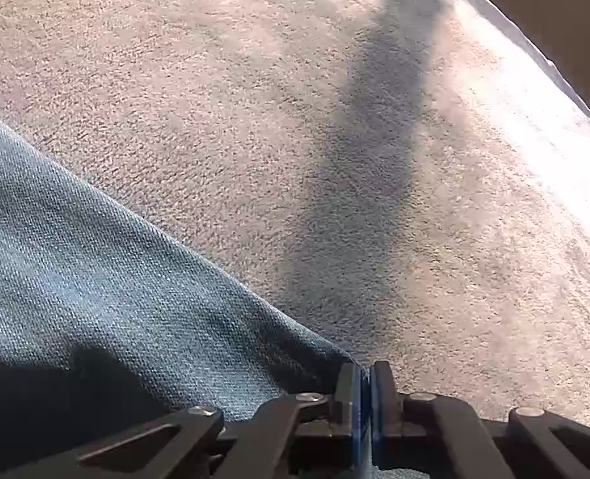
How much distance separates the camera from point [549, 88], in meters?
0.514
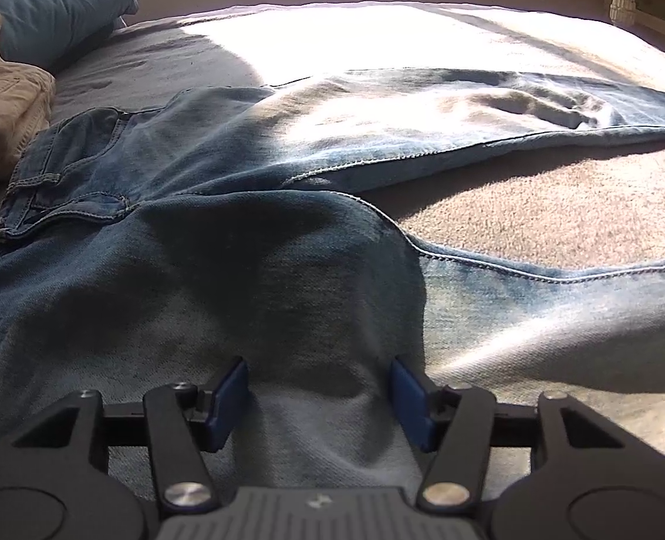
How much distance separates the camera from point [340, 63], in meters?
0.443
